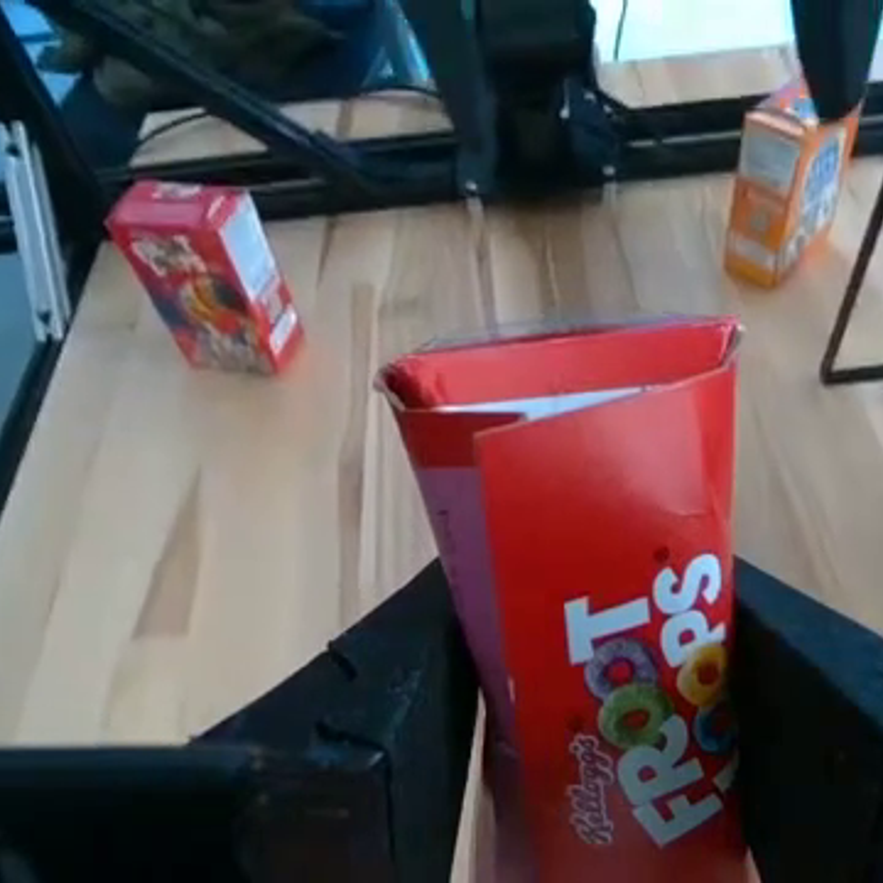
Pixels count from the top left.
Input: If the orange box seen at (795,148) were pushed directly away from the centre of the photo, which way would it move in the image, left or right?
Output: Right
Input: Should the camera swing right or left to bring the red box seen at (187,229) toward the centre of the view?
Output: Left
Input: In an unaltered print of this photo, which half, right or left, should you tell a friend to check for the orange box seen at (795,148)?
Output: Right
